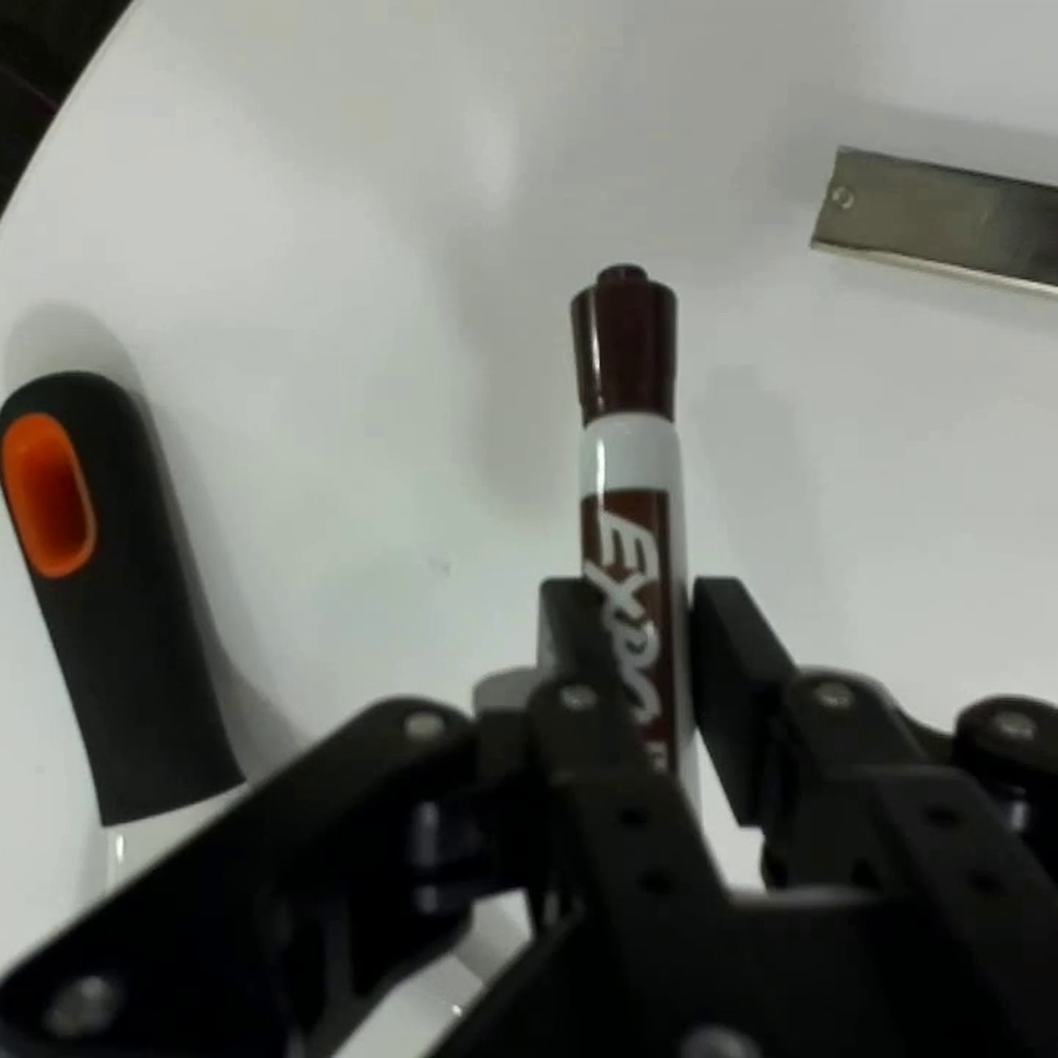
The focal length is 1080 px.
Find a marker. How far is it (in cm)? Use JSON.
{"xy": [628, 445], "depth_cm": 17.7}
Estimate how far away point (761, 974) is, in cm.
8.0
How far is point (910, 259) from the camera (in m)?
0.19
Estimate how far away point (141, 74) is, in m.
0.24
